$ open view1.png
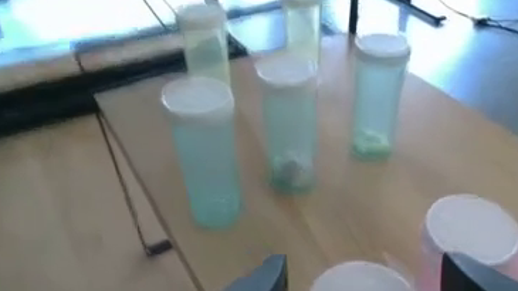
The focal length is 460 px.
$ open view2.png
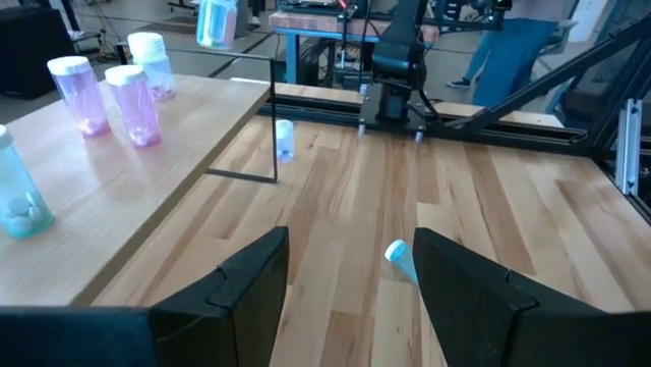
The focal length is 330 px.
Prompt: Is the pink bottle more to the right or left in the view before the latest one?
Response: right

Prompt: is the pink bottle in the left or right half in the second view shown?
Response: left

